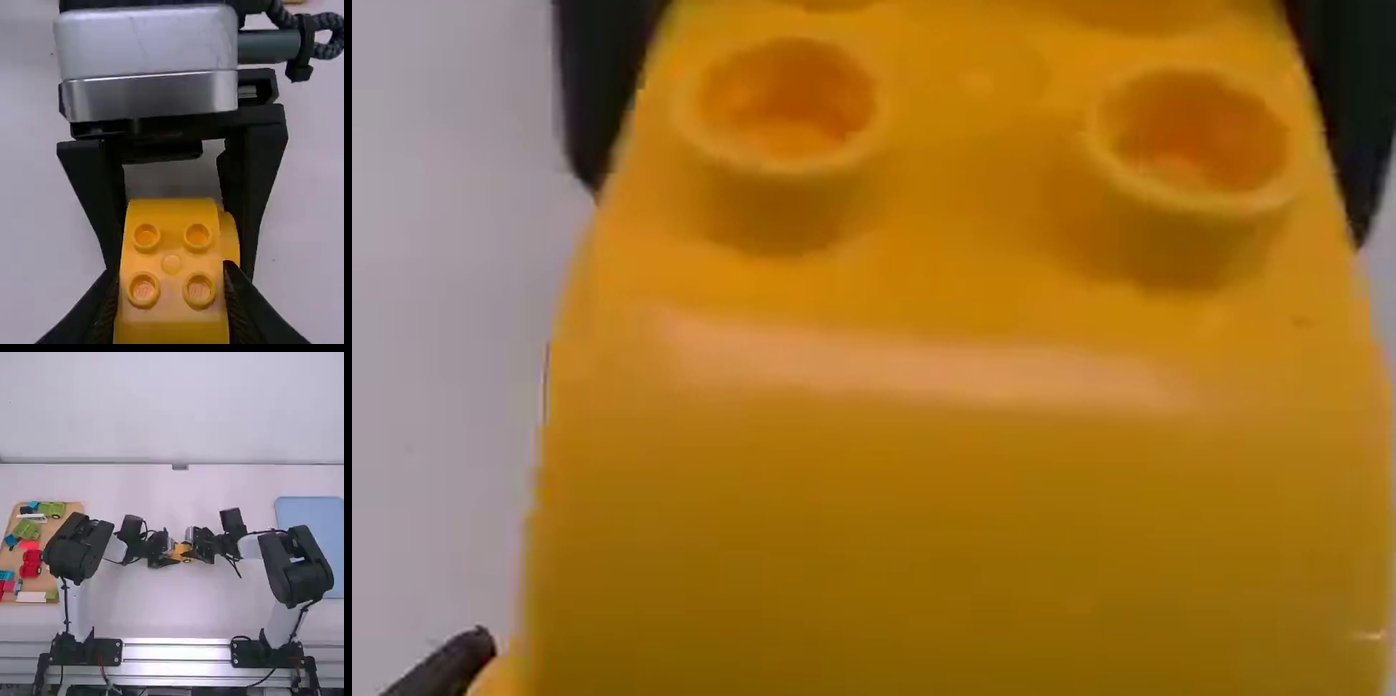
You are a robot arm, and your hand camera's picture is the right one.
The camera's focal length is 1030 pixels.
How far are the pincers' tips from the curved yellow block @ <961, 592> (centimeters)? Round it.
6
